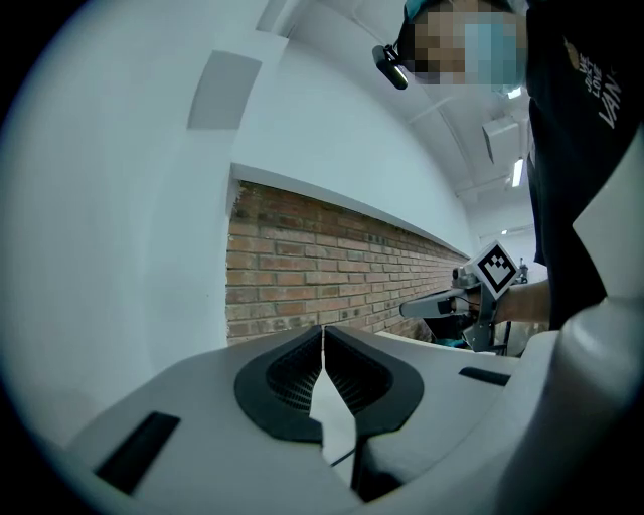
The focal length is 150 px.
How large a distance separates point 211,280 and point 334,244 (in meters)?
0.553

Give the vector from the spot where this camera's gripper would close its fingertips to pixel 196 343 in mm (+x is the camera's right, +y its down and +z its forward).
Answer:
(-275, 131, 135)

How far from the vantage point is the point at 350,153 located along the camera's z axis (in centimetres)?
66.6

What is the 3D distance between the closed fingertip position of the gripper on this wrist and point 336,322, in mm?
640

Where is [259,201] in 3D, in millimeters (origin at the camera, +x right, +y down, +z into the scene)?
(-251, -222, 561)

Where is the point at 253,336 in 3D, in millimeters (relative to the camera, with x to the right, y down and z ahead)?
(-250, 287, 488)

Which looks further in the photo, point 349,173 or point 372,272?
point 372,272

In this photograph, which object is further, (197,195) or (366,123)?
(366,123)

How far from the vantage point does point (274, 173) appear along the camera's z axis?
453 millimetres

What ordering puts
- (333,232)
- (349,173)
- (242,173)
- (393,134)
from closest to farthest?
(242,173) < (349,173) < (333,232) < (393,134)

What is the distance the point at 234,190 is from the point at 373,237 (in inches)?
30.82

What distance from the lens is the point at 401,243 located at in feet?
3.638

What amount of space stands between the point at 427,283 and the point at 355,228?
42.19 inches

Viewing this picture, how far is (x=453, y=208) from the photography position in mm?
2008

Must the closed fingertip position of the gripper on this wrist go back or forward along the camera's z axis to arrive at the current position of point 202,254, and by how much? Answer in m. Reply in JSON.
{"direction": "forward", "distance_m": 0.171}

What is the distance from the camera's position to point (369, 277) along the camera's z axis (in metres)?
0.855

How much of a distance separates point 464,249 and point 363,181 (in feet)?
9.672

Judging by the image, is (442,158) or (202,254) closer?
(202,254)

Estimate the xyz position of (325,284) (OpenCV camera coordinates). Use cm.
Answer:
(1.5, 12.2, 68.6)

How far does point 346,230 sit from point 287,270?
1.271 ft

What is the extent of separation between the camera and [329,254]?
71.8cm

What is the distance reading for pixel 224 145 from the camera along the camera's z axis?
0.320m

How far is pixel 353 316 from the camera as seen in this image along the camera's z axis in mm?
754

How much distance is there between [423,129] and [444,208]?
49.74 inches

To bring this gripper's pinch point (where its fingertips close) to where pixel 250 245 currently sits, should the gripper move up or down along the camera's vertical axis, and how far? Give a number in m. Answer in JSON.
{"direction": "up", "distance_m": 0.096}

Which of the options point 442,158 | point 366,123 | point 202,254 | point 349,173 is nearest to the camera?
point 202,254

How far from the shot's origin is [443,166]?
7.295 feet
